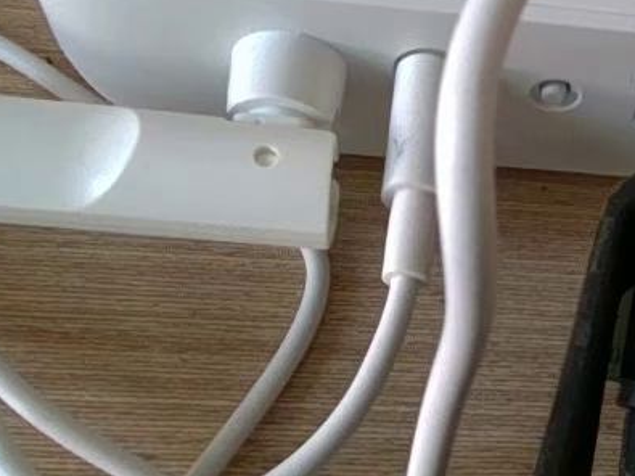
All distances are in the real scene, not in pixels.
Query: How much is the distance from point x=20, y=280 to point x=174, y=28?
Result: Roughly 3.8cm.
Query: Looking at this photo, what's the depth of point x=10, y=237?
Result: Roughly 14.5cm.
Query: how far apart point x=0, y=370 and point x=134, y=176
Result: Roughly 2.8cm.
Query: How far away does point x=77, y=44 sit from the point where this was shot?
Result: Roughly 13.7cm.
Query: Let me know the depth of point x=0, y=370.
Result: Roughly 13.0cm.
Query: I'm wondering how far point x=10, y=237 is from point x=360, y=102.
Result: Roughly 4.7cm.
